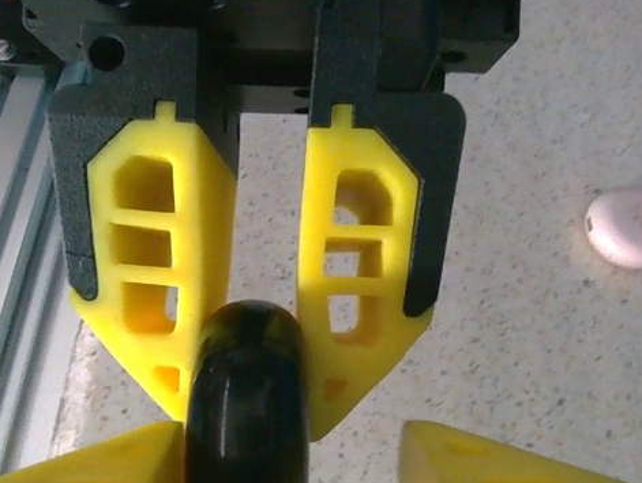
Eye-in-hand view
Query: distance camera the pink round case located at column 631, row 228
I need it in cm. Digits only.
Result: 30.7
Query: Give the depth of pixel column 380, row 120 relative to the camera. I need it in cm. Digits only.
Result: 8.8
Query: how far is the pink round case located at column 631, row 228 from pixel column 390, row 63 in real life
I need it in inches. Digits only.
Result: 10.7
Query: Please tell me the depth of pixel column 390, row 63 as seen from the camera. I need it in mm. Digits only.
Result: 88
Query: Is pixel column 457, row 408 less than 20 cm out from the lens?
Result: No
